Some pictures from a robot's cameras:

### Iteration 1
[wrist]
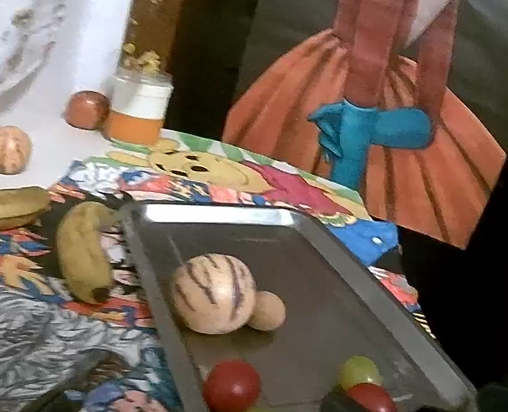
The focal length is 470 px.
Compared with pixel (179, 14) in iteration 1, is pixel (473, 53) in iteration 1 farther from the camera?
yes

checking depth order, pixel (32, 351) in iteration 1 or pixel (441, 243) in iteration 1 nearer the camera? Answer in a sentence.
The nearer to the camera, of pixel (32, 351) in iteration 1 and pixel (441, 243) in iteration 1, is pixel (32, 351) in iteration 1.


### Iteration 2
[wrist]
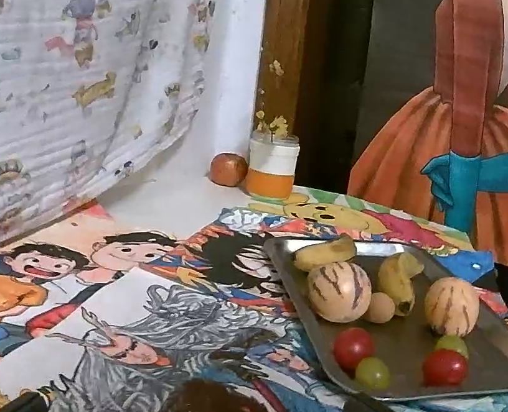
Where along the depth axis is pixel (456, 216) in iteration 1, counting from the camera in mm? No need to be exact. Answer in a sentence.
Pixel (456, 216) in iteration 1 has a depth from the camera of 973 mm.

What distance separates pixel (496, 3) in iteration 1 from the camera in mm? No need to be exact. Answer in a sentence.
Seen from the camera, pixel (496, 3) in iteration 1 lies at a depth of 817 mm.

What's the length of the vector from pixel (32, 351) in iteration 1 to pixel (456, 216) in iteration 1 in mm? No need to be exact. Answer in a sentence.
In the real scene, pixel (32, 351) in iteration 1 and pixel (456, 216) in iteration 1 are separated by 952 mm, point to point.

